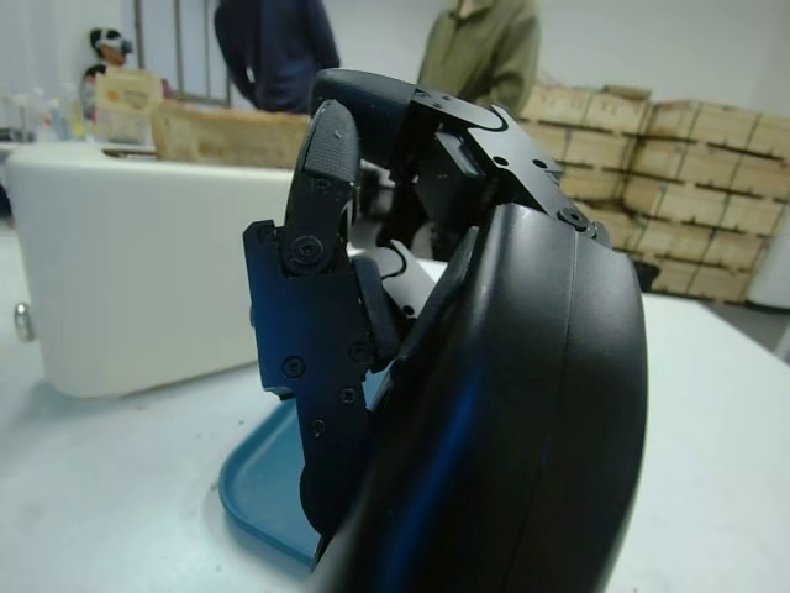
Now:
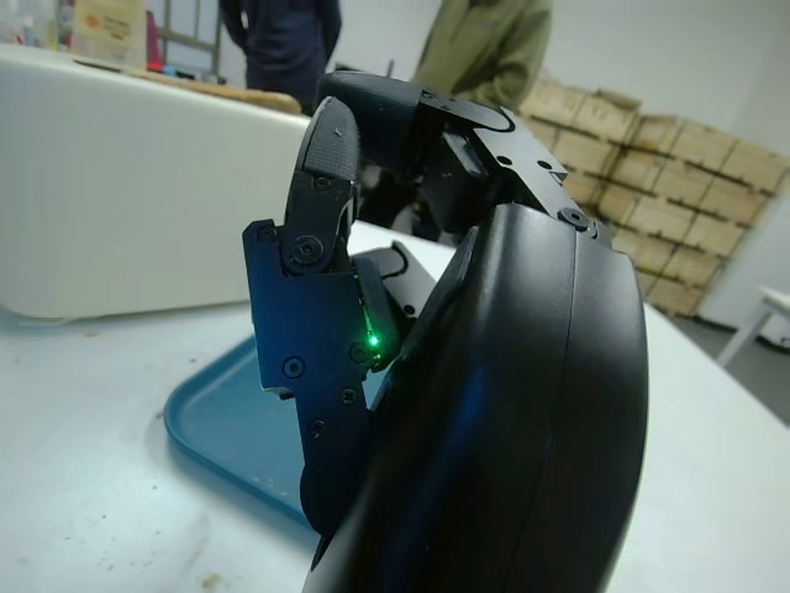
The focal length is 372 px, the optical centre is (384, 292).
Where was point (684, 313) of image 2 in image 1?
[733, 299]
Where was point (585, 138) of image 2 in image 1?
[598, 135]
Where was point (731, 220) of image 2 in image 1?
[767, 197]
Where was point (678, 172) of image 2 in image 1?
[702, 155]
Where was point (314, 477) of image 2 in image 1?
on the gripper
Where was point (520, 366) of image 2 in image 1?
on the gripper
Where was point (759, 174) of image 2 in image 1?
[788, 146]
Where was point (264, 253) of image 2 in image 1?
on the gripper
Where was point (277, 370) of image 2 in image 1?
on the gripper
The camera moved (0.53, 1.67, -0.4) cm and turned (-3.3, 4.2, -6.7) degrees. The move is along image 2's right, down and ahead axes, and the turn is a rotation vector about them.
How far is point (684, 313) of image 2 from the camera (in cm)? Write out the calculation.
Same point in image 1: (733, 299)
Lens distortion: small
Corrected for the turn = (733, 299) rotated by (3.3, -4.2, 6.7) degrees = (683, 314)
Shift in x = 683 - 684 = -1 px, too small to triangulate
Estimated depth ≈ 298.1 cm
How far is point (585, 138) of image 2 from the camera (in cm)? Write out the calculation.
Same point in image 1: (598, 135)
Lens distortion: small
Corrected for the turn = (598, 135) rotated by (3.3, -4.2, 6.7) degrees = (585, 140)
Shift in y = 140 - 138 = 2 px, too small to triangulate
Estimated depth ≈ 260.7 cm
